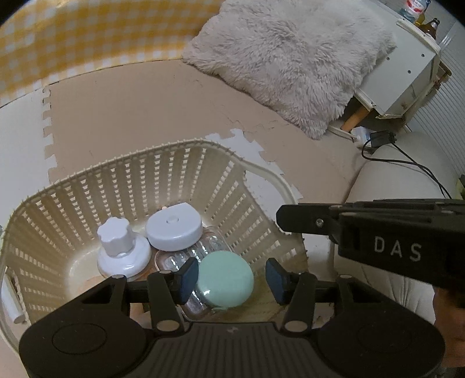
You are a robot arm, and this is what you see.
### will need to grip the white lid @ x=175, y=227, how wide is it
approximately 50 mm

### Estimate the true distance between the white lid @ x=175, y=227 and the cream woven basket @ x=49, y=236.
approximately 112 mm

